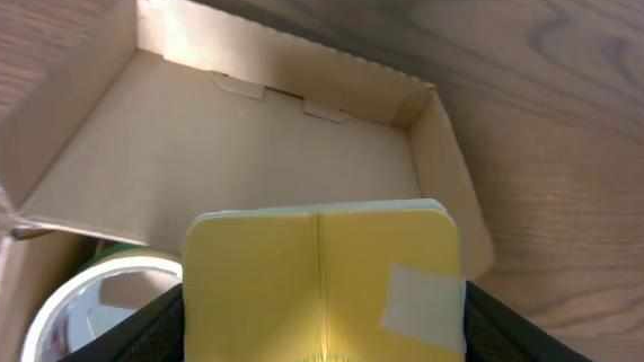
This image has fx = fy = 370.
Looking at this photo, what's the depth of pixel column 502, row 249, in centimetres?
31.2
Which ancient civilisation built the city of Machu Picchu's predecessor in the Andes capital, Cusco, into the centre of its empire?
The Inca made Cusco the centre of their empire.
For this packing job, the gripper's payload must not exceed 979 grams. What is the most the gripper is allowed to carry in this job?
979 grams
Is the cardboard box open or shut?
Open at the top
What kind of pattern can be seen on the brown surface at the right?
It has a dark, wavy wood-grain pattern.
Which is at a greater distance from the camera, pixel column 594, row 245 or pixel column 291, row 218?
pixel column 594, row 245
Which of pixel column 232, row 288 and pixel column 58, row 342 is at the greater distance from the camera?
pixel column 58, row 342
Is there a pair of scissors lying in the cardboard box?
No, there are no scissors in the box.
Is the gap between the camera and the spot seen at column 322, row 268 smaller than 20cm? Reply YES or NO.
YES
